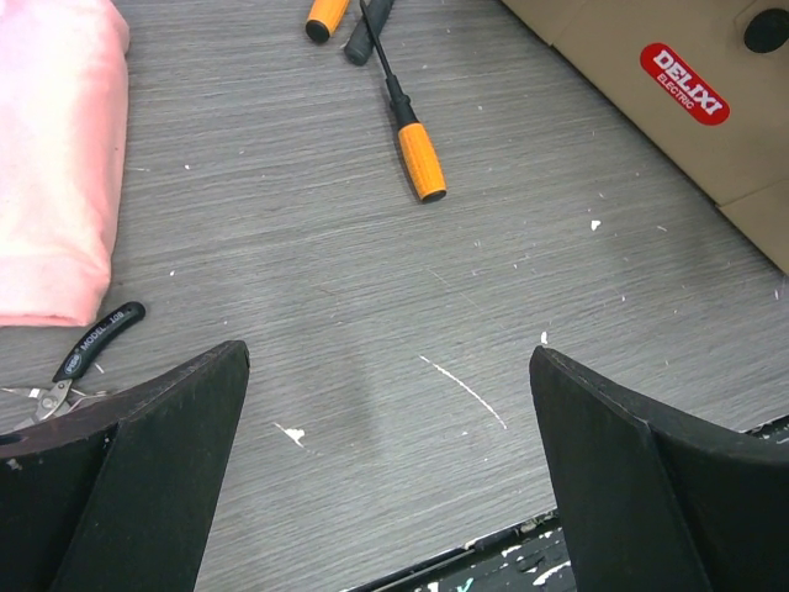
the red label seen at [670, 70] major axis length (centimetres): 7.7
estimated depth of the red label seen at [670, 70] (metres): 0.346
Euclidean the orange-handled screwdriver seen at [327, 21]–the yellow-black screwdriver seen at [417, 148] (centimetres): 11.1
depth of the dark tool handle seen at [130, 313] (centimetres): 28.1
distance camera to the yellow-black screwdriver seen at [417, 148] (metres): 0.338
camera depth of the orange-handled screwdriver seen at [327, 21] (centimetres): 34.0
